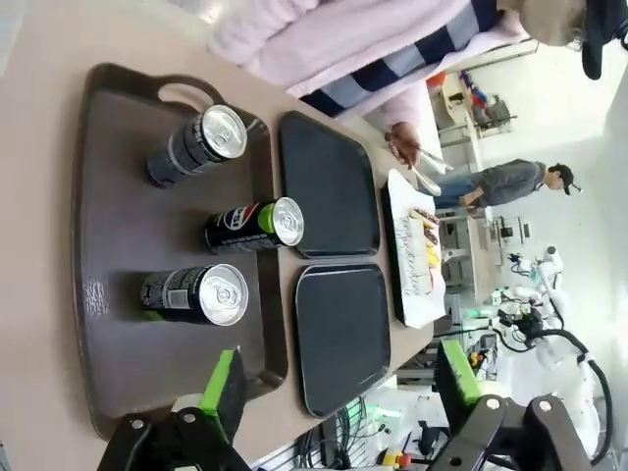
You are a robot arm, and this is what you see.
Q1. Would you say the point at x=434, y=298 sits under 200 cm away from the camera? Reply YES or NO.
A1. YES

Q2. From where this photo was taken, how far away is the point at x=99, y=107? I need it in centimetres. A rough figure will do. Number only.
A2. 30

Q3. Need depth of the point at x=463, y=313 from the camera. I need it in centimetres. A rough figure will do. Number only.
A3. 252

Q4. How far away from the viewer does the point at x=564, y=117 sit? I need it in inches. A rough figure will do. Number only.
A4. 124

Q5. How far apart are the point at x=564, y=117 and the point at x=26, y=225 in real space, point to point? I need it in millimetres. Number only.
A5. 4458

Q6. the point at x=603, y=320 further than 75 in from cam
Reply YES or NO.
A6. YES

